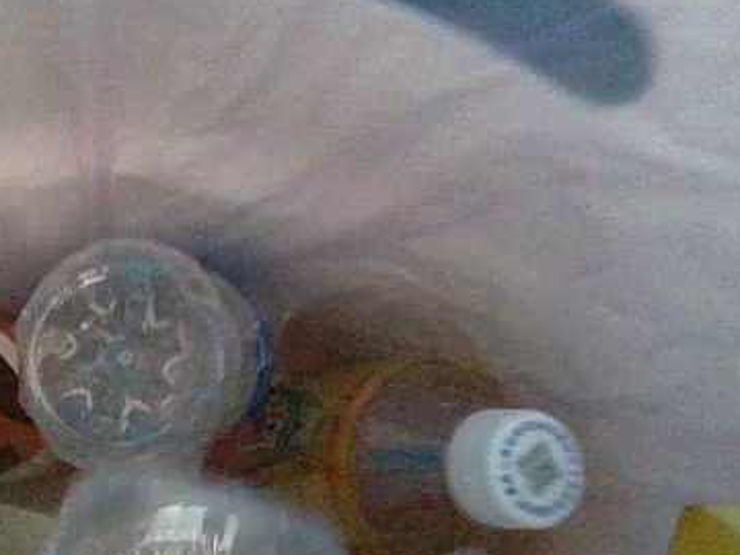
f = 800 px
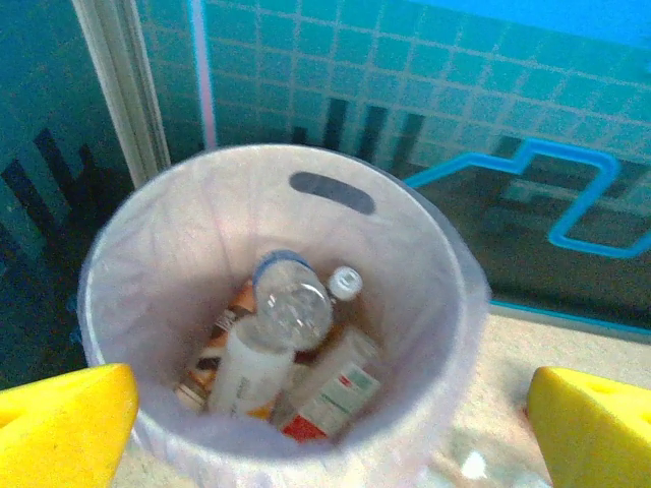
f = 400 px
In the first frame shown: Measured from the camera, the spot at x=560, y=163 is 0.184 meters away.
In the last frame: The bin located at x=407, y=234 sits 0.345 meters from the camera.
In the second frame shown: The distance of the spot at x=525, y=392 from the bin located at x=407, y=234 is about 0.376 meters.
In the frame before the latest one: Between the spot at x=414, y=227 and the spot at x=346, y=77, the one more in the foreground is the spot at x=346, y=77.
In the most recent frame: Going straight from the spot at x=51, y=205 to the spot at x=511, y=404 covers 0.602 meters.
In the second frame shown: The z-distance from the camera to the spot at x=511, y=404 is 0.547 meters.
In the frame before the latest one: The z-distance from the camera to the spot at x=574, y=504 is 0.214 meters.
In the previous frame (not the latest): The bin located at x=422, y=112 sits 0.199 meters from the camera.
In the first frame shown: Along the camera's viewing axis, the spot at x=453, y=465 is 0.218 meters out.
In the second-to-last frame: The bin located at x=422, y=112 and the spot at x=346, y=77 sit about 0.021 meters from each other.
